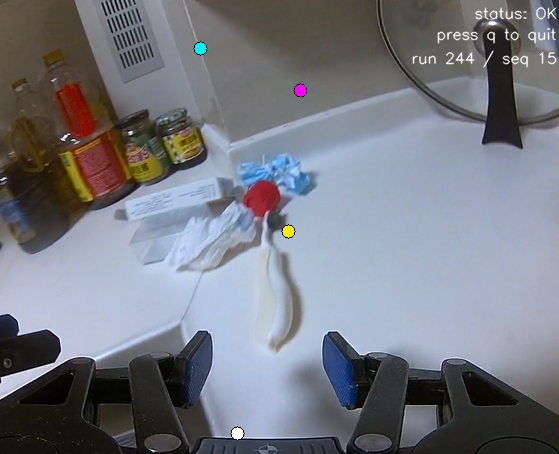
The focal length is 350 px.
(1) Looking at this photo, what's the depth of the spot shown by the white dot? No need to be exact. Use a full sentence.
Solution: Along the camera's viewing axis, the spot shown by the white dot is 185 mm out.
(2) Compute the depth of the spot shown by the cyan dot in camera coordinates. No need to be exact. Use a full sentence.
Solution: The camera sees the spot shown by the cyan dot at a depth of 396 mm.
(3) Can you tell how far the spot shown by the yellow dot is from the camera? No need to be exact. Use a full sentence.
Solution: The distance from the camera to the spot shown by the yellow dot comes out to 358 mm.
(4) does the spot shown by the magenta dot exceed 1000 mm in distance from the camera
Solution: No
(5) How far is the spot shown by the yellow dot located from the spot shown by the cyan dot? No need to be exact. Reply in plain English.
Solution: Straight-line distance, the spot shown by the yellow dot to the spot shown by the cyan dot: 251 mm.
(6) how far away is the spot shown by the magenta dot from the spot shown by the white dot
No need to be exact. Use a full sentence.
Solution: As the crow flies, the spot shown by the white dot to the spot shown by the magenta dot is 418 mm.
